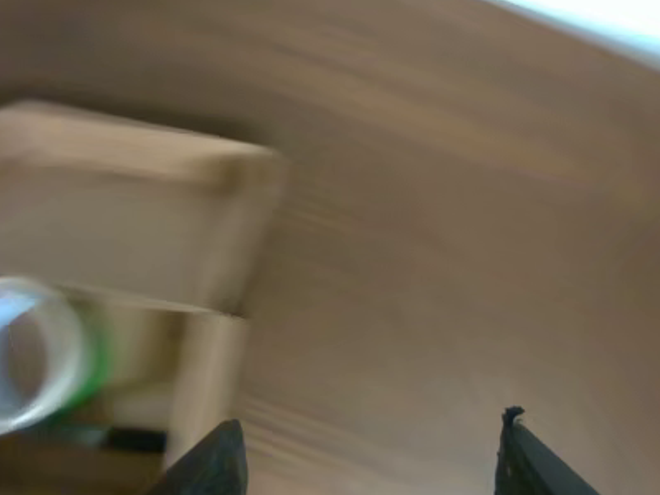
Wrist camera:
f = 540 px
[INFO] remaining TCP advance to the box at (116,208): 26.8 centimeters
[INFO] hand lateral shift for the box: Left: 17.6 centimeters
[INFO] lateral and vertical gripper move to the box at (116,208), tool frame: Left: 17.6 centimeters, then down: 5.3 centimeters
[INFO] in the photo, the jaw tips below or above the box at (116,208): Below
